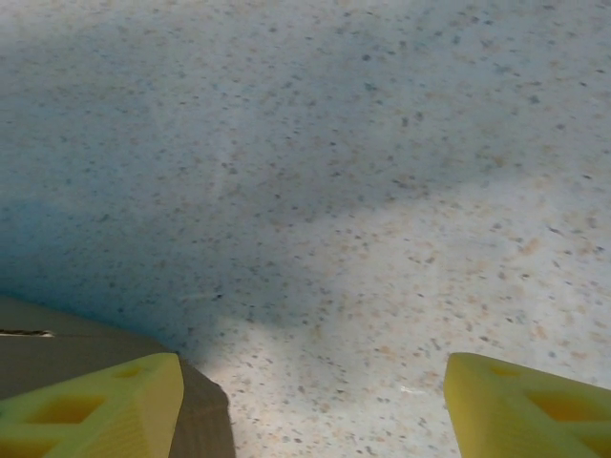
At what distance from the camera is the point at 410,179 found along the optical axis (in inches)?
6.65

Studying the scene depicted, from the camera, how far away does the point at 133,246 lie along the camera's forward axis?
231 millimetres

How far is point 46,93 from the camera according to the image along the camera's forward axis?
0.913 ft

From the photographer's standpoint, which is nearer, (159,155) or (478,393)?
(478,393)

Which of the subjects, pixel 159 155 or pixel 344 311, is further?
pixel 159 155

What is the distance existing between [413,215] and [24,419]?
0.482ft

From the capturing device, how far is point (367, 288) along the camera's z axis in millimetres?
173

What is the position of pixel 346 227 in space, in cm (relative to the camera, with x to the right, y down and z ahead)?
(1.9, -0.3, 17.9)

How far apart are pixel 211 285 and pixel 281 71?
123mm

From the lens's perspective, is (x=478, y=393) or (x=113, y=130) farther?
(x=113, y=130)

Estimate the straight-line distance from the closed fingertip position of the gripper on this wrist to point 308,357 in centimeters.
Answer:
9.2

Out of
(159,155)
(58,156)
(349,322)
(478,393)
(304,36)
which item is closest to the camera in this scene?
(478,393)

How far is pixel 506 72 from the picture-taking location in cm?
15.7

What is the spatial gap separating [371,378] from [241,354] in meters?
0.07

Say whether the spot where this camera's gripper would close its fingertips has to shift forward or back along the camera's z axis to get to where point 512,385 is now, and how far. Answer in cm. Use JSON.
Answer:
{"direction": "back", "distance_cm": 2.1}

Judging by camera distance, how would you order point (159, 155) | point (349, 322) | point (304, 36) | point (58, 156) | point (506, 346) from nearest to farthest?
point (506, 346) → point (349, 322) → point (304, 36) → point (159, 155) → point (58, 156)

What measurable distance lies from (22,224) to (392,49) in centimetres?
28.4

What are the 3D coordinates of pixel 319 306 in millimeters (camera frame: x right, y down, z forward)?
(6, 36, 181)

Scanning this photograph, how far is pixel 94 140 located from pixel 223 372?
179mm

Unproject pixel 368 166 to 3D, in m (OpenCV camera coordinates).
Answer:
(0.029, -0.031, 0.177)

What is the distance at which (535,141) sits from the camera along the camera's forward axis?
5.93 inches

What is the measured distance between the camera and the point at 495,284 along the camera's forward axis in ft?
0.50

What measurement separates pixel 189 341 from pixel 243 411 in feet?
0.16

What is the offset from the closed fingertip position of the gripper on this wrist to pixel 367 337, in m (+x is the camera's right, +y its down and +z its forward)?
(0.026, 0.013, 0.078)

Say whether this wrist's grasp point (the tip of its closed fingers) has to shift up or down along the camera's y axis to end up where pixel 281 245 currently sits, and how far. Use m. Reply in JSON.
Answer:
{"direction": "up", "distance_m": 0.028}

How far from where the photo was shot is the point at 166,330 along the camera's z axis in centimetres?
21.6

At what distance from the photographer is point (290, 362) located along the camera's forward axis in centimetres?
18.4
